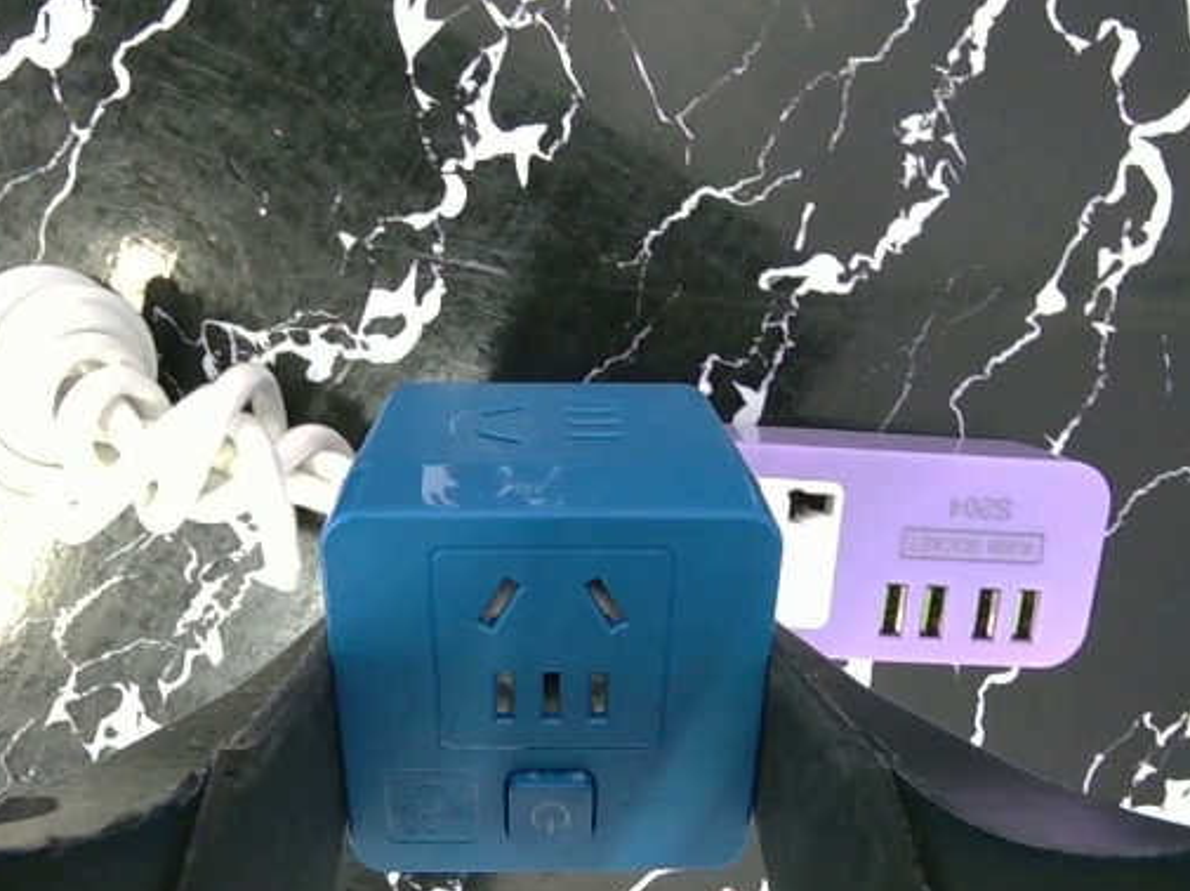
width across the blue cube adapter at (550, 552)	6 cm
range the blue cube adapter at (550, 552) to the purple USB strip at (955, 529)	13 cm
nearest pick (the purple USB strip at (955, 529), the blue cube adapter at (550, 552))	The blue cube adapter
